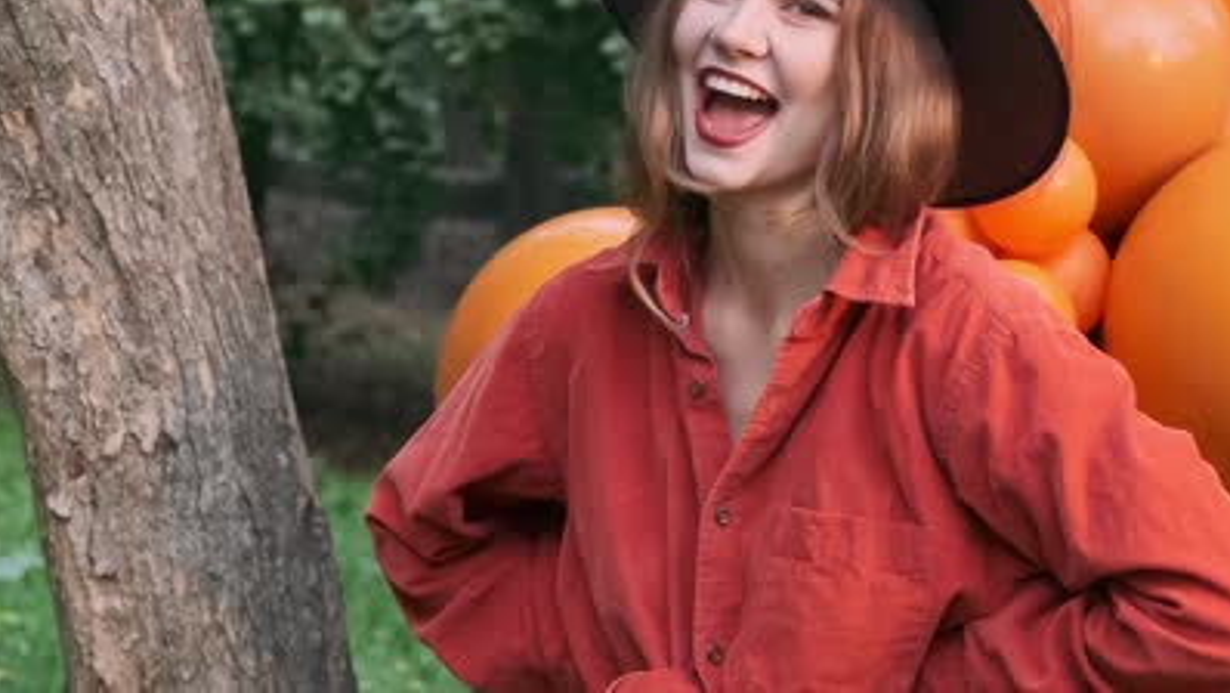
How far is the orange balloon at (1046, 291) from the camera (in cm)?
269.3
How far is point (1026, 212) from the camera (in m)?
2.68
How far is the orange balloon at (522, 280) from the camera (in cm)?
295.7
